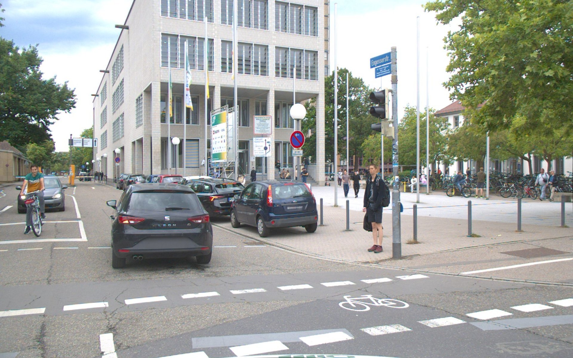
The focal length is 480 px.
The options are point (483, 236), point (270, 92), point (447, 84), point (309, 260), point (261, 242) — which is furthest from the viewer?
point (270, 92)

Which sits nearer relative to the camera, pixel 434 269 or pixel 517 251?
pixel 434 269

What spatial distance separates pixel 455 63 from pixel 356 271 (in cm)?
1107

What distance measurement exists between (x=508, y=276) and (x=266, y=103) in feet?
152

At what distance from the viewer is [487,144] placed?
3472 cm

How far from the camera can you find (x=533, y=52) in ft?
38.7

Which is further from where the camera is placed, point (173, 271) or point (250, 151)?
point (250, 151)

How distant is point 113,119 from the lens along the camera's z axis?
7572 cm

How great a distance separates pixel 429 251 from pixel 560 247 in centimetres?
289

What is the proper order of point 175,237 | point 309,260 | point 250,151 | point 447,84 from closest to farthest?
1. point 175,237
2. point 309,260
3. point 447,84
4. point 250,151

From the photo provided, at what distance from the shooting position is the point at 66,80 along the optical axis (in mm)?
62490

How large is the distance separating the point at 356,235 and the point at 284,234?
81.0 inches

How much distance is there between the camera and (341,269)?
8360mm

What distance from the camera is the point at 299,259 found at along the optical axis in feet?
31.0

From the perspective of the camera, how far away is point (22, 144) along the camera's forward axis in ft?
227

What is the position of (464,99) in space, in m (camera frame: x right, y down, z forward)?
(5.57, -2.36, 15.50)

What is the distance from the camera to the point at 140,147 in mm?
51914

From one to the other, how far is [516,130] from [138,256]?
1333 cm

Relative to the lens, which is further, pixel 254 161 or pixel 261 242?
pixel 254 161

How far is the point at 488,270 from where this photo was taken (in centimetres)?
825

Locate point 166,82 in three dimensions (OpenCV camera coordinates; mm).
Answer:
(-10942, -7860, 42298)

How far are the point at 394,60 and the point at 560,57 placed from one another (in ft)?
17.2

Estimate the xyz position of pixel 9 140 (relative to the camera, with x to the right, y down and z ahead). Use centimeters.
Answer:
(-3952, -472, 6763)
